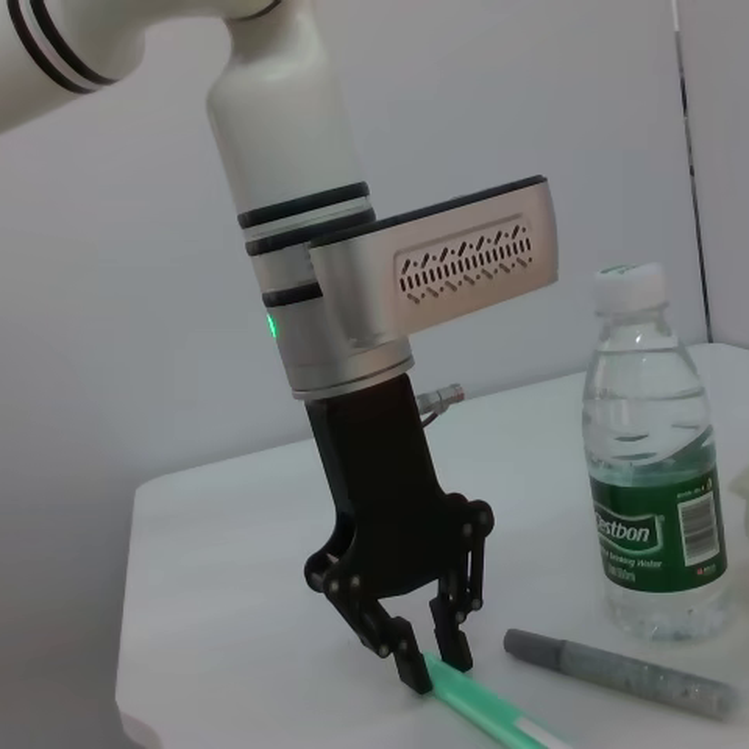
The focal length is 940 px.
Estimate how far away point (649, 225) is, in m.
0.963
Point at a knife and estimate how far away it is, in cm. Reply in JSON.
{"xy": [501, 715], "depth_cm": 40.4}
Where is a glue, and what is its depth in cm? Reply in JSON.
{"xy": [617, 671], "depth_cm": 42.1}
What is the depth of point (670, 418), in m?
0.434
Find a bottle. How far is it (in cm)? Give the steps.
Pixel: (651, 468)
Opposite edges: (627, 268), (673, 638)
Apparent size = √((673 - 627)² + (638 - 268)²) = 373 px
True size ≈ 17.9 cm
Distance = focal length × true size / apparent size = 940 × 17.9 / 373 = 45.1 cm
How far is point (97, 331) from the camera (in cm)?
84.9
